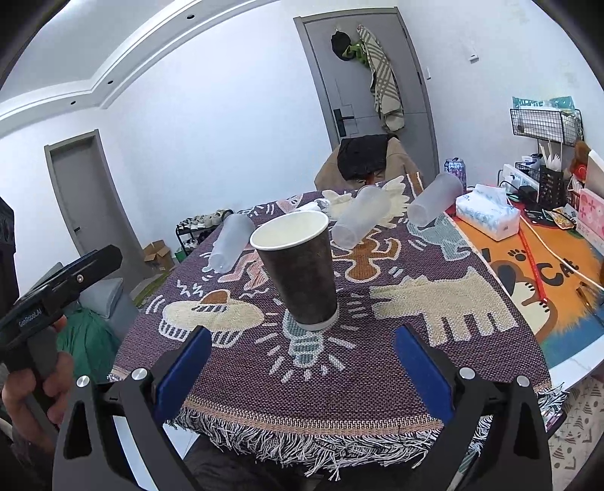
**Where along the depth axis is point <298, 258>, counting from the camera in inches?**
From the viewpoint of this photo, point <298, 258> is 8.8 in away.

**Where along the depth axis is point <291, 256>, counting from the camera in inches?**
Point <291, 256> is at a depth of 8.7 in.

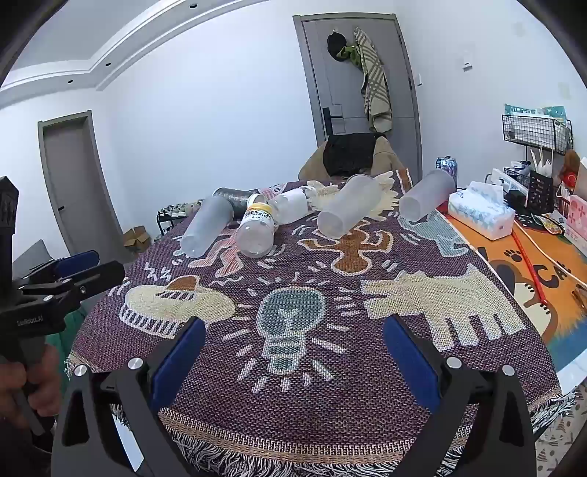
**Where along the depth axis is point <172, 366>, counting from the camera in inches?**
From the viewpoint of this photo, point <172, 366> is 2.8 in away.

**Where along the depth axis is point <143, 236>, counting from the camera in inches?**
Point <143, 236> is at a depth of 90.7 in.

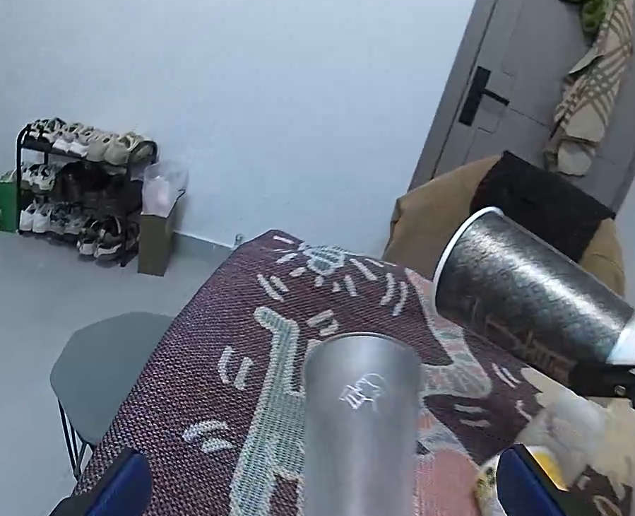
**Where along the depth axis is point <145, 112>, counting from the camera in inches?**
From the viewpoint of this photo, point <145, 112> is 65.6 in away.

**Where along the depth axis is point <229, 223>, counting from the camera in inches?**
Point <229, 223> is at a depth of 72.7 in.

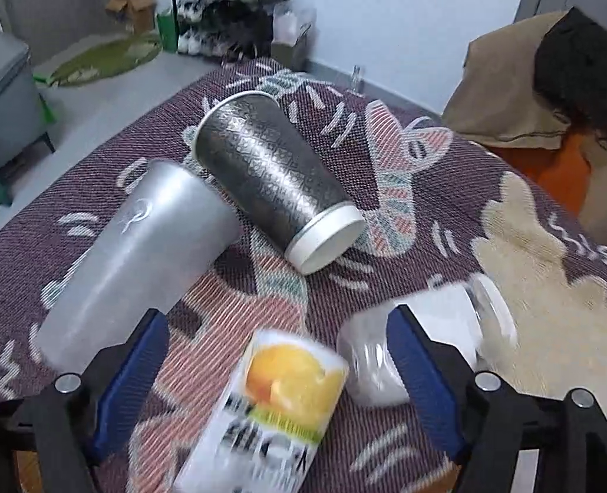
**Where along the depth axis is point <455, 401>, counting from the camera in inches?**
From the viewpoint of this photo, point <455, 401> is 2.8 in away.

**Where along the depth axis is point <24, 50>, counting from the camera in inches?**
Point <24, 50> is at a depth of 35.9 in.

